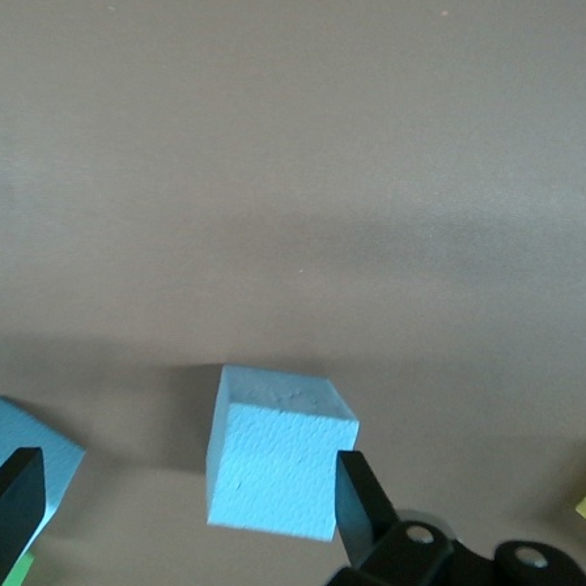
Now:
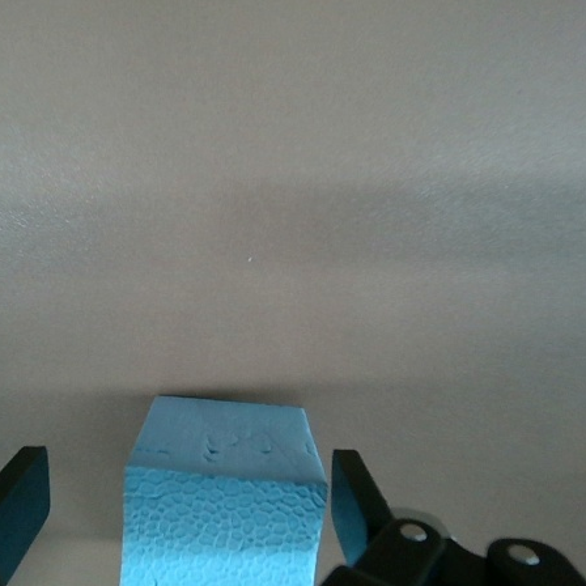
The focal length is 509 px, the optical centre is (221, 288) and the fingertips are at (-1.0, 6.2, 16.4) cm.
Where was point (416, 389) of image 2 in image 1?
[407, 370]
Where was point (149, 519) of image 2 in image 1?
[243, 438]
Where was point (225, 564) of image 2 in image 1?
[288, 470]
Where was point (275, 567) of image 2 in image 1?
[319, 474]
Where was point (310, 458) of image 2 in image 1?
[343, 408]
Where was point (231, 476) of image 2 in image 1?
[299, 413]
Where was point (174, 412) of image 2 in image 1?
[242, 374]
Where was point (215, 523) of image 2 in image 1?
[285, 443]
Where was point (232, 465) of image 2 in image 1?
[296, 407]
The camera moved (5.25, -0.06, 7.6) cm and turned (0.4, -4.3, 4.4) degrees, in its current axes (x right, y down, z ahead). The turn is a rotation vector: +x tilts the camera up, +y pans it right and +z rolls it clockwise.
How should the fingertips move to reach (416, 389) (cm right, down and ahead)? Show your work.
Same point in image 1: (407, 370)
Lens distortion: small
Corrected for the turn = (407, 370) rotated by (-0.4, 4.3, -4.4) degrees = (458, 360)
Parallax in x = 458 - 416 = 42 px
Pixels from centre = 458 - 221 = 237 px
Depth = (focal length * move right - pixels from centre * move ahead) / parallax = (509 * 5.25 - 237 * 7.6) / 42 = (2672.25 - 1801.2) / 42 = 871.05 / 42 = 20.7 cm
Right of the camera = (x - centre x) * depth / focal length = (416 - 221) * 20.7 / 509 = 7.9 cm
Down from the camera = (y - centre y) * depth / focal length = (389 - 288) * 20.7 / 509 = 4.1 cm
From the fingertips = (right, down, depth) - fingertips = (7.9, 4.1, 20.7) - (-1.0, 6.2, 16.4) = (8.9, -2.1, 4.3) cm
Would the fingertips close on that exact spot? no
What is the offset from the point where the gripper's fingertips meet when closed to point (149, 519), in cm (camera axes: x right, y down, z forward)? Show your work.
Same point in image 1: (243, 438)
Lens distortion: small
Corrected for the turn = (243, 438) rotated by (-0.4, 4.3, -4.4) degrees = (293, 439)
Parallax in x = 293 - 149 = 144 px
Pixels from centre = 293 - 221 = 72 px
Depth = (focal length * move right - pixels from centre * move ahead) / parallax = (509 * 5.25 - 72 * 7.6) / 144 = (2672.25 - 547.2) / 144 = 2125.05 / 144 = 14.8 cm
Right of the camera = (x - centre x) * depth / focal length = (149 - 221) * 14.8 / 509 = -2.1 cm
Down from the camera = (y - centre y) * depth / focal length = (519 - 288) * 14.8 / 509 = 6.7 cm
From the fingertips = (right, down, depth) - fingertips = (-2.1, 6.7, 14.8) - (-1.0, 6.2, 16.4) = (-1.1, 0.5, -1.6) cm
Would the fingertips close on that exact spot? yes
